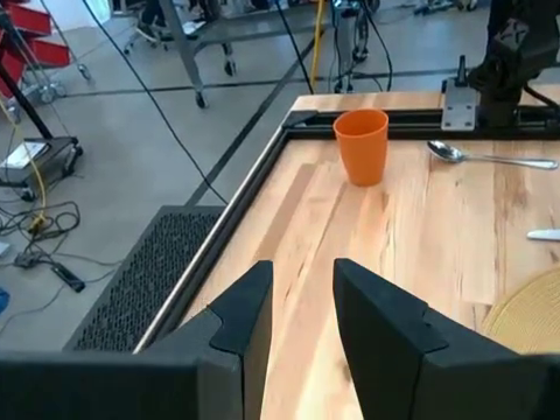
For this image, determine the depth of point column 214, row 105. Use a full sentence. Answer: In camera coordinates, point column 214, row 105 has a depth of 304.2 cm.
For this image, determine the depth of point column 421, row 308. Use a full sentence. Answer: In camera coordinates, point column 421, row 308 has a depth of 7.5 cm.
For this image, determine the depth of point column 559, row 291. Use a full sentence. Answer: In camera coordinates, point column 559, row 291 has a depth of 41.1 cm.
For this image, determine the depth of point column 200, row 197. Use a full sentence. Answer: In camera coordinates, point column 200, row 197 has a depth of 211.5 cm.
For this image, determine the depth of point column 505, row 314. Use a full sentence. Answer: In camera coordinates, point column 505, row 314 has a depth of 40.5 cm.
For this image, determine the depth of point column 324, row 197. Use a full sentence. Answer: In camera coordinates, point column 324, row 197 has a depth of 61.4 cm.
